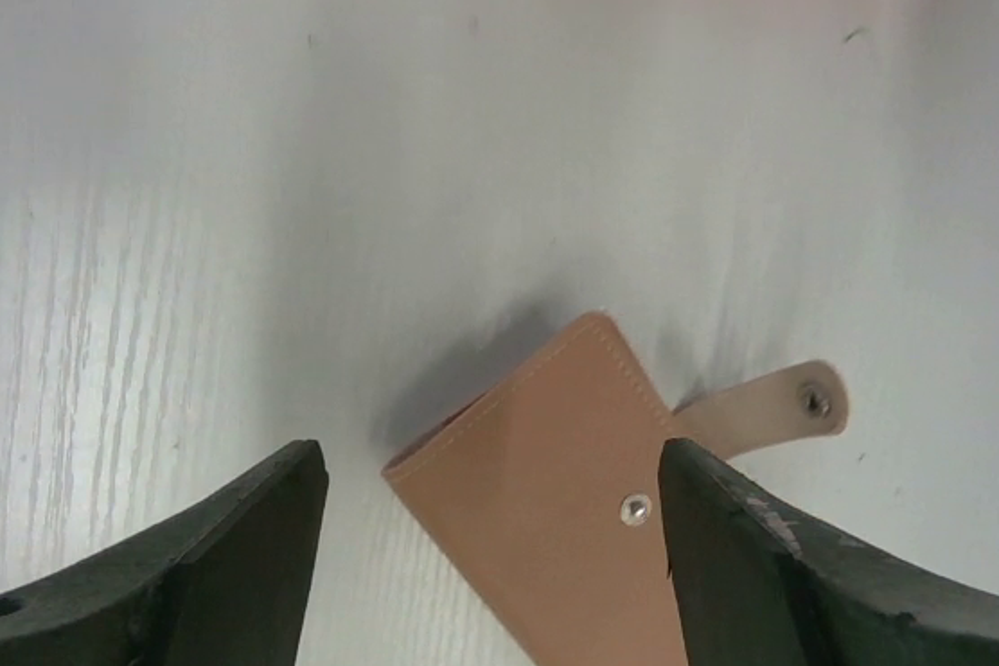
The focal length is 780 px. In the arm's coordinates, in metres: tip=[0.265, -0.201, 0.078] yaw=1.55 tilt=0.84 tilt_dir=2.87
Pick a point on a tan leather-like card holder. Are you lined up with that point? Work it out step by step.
Tan leather-like card holder: at (523, 483)
Where the gripper would land if it went straight down: (431, 412)
Offset right in the image ≈ 0.021 m
Offset up in the image ≈ -0.018 m
Image right, in the arm's axes = (cos(yaw), sin(yaw)) = (cos(1.55), sin(1.55)) = (0.021, 1.000)
Image up, in the arm's axes = (-sin(yaw), cos(yaw)) = (-1.000, 0.021)
Move = offset right × image right + offset up × image up = 0.021 × (0.021, 1.000) + (-0.018) × (-1.000, 0.021) = (0.018, 0.021) m
Target = tip + move = (0.265, -0.201) + (0.018, 0.021) = (0.283, -0.180) m
Distance to move = √(0.018² + 0.021²) = 0.028 m
Lined up (within 0.02 m)? 0.028 ≥ 0.02, so no
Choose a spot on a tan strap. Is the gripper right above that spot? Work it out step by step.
Tan strap: at (782, 408)
Where the gripper would land if it went straight down: (431, 412)
Offset right in the image ≈ 0.106 m
Offset up in the image ≈ -0.003 m
Image right, in the arm's axes = (cos(yaw), sin(yaw)) = (cos(1.55), sin(1.55)) = (0.021, 1.000)
Image up, in the arm's axes = (-sin(yaw), cos(yaw)) = (-1.000, 0.021)
Move = offset right × image right + offset up × image up = 0.106 × (0.021, 1.000) + (-0.003) × (-1.000, 0.021) = (0.005, 0.106) m
Target = tip + move = (0.265, -0.201) + (0.005, 0.106) = (0.270, -0.095) m
Distance to move = √(0.005² + 0.106²) = 0.106 m
Lined up (within 0.02 m)? 0.106 ≥ 0.02, so no
